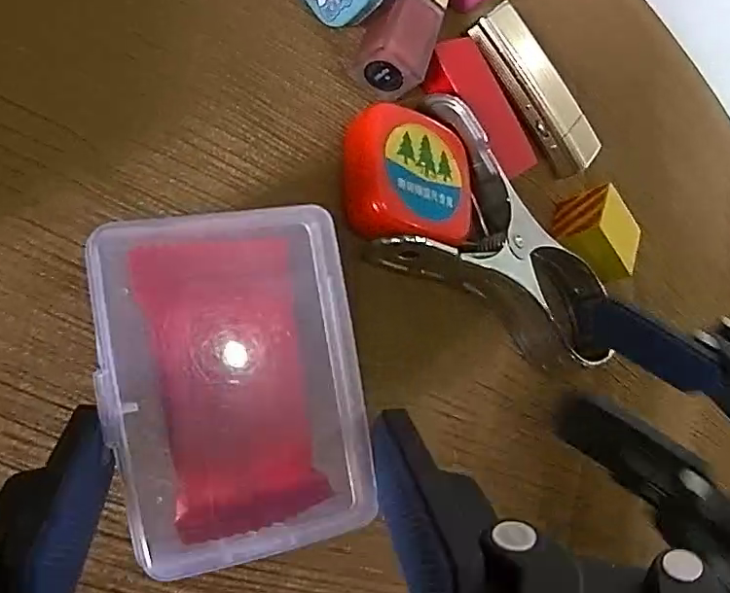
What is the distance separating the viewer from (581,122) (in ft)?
0.919

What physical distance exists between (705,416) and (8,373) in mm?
410

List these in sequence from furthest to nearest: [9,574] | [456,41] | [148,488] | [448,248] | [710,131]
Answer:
[710,131] > [456,41] > [448,248] > [148,488] > [9,574]

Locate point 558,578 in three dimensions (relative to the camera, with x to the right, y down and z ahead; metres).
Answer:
(0.028, 0.038, 0.073)

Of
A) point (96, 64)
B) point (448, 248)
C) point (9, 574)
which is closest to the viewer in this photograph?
point (9, 574)

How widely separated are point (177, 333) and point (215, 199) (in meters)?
0.075

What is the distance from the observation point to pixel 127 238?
0.347ft

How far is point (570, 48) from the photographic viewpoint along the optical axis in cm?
34.5

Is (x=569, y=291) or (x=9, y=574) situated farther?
(x=569, y=291)

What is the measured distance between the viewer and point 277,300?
118mm

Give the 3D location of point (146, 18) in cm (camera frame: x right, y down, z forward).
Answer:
(-6.7, -8.9, 16.9)

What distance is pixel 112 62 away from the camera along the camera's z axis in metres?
0.159

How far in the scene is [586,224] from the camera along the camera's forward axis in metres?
0.255

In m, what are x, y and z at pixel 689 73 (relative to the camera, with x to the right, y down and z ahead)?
(0.335, -0.210, 0.513)

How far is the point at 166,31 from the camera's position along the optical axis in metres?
0.173

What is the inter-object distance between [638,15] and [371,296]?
432 mm

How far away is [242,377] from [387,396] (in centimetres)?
9.5

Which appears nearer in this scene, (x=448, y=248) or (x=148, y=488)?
(x=148, y=488)

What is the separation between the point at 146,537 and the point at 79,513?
2.2 centimetres

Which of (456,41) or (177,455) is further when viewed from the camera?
(456,41)

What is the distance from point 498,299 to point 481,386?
1.31 inches

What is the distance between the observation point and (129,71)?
0.532 ft

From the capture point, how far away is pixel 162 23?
6.77 inches
